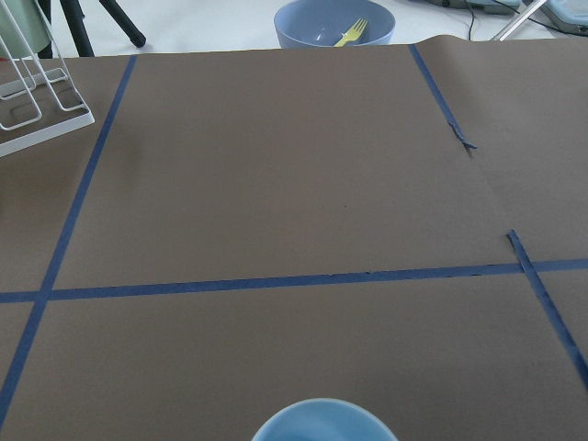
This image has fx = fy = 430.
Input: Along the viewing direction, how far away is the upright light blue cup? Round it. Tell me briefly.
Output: The upright light blue cup sits about 0.22 m away.
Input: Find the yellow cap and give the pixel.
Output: The camera can't see the yellow cap from here.
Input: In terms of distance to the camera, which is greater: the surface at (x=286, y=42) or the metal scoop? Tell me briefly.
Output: I don't see a metal scoop.
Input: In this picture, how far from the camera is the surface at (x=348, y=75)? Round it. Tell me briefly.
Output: Its depth is about 0.56 m.
